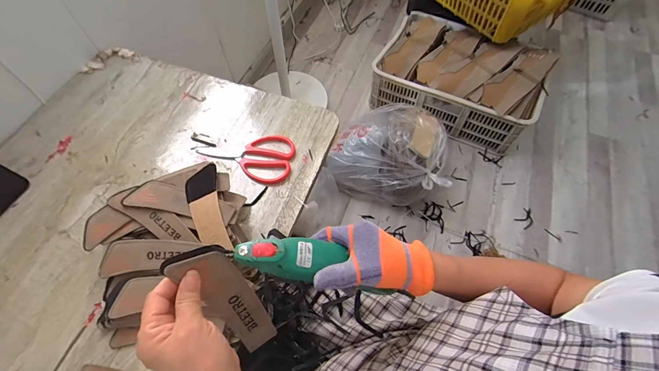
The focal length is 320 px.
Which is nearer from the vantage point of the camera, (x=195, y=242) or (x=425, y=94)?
(x=195, y=242)

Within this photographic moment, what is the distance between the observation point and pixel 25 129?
0.65 m

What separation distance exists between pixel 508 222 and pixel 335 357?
3.052 ft

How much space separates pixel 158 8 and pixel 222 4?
204 mm

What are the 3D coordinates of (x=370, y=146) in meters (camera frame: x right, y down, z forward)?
(0.133, -0.127, 1.030)

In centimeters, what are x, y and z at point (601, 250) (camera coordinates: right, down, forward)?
(93.6, 22.5, 110.0)

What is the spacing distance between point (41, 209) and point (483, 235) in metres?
1.18

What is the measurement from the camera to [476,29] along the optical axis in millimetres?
1262

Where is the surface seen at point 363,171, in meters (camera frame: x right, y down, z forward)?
(0.110, -0.047, 1.046)

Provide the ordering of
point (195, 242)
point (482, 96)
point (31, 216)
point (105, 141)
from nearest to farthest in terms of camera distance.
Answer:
point (195, 242)
point (31, 216)
point (105, 141)
point (482, 96)

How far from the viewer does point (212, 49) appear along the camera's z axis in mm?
1212

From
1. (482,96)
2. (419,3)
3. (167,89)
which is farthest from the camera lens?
(419,3)

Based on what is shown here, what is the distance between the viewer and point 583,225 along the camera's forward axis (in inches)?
45.05

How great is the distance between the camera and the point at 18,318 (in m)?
0.47

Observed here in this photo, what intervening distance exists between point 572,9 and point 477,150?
1.16 metres

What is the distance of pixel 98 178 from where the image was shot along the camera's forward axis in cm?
59.5

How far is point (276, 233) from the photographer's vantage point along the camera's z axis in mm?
534

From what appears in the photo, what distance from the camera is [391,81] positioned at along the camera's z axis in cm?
121.7

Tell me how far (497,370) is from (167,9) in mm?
1213

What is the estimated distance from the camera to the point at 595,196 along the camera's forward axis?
1.21 meters

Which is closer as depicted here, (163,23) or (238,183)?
(238,183)

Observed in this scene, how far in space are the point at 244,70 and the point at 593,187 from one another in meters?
1.49

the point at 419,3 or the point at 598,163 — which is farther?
the point at 419,3
